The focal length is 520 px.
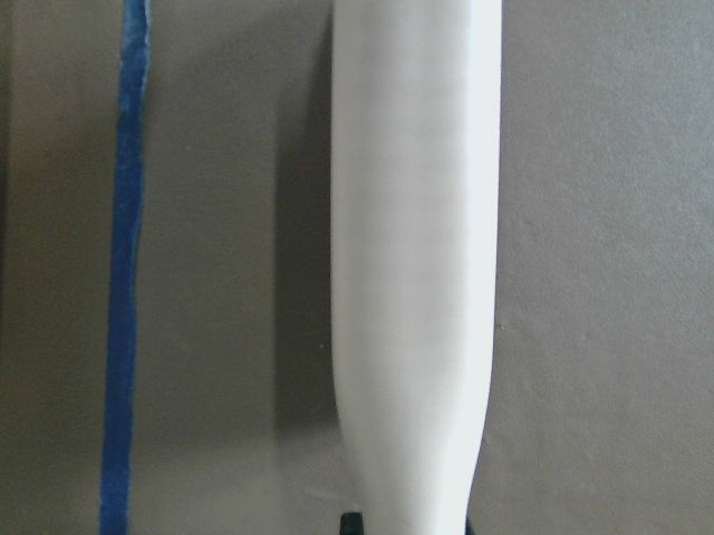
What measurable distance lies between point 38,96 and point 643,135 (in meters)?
0.21

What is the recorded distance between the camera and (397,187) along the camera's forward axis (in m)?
0.10

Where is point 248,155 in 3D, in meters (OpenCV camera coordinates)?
(-0.038, -0.038, 0.179)

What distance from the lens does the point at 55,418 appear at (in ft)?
0.58

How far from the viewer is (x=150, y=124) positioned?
0.581 ft

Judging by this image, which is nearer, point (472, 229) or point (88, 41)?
point (472, 229)

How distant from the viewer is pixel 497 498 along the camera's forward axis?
18.5cm

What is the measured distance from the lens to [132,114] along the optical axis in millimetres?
177

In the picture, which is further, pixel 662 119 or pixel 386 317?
pixel 662 119

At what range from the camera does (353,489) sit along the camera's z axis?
0.18 m

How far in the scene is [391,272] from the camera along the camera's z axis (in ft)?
0.33

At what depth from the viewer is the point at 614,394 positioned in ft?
0.61

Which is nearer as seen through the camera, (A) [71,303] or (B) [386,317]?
(B) [386,317]

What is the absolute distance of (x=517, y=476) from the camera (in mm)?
185

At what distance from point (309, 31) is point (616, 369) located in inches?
6.36

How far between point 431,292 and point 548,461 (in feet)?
0.40

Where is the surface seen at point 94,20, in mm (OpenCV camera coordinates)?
(-90, -84, 176)

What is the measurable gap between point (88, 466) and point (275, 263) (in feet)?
0.31

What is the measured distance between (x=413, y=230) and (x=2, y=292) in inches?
6.08

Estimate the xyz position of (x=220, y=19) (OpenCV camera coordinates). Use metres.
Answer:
(-0.047, -0.085, 0.177)

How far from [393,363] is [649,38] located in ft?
0.54
